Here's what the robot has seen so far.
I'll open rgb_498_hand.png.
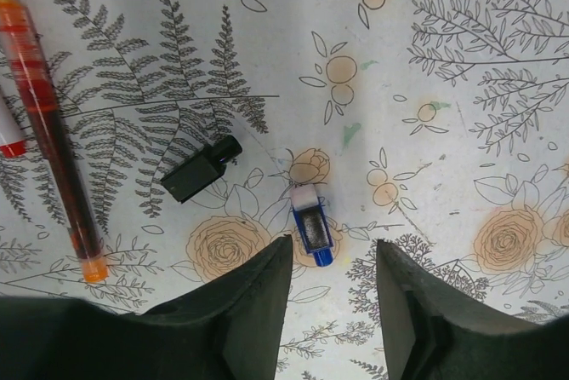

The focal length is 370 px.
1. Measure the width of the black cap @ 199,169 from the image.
~1.3 cm
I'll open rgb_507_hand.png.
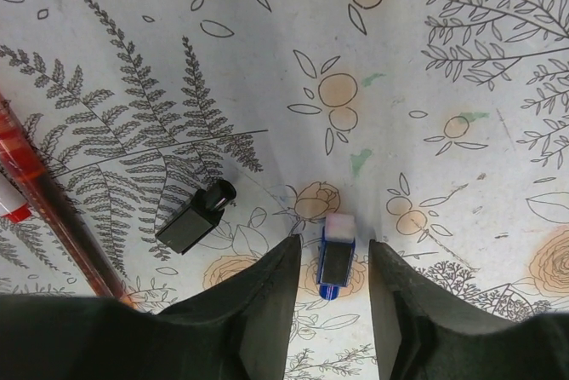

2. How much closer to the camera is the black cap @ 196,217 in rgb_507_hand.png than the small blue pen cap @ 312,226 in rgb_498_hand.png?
3.1 cm
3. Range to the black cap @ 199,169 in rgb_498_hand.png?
~14.6 cm
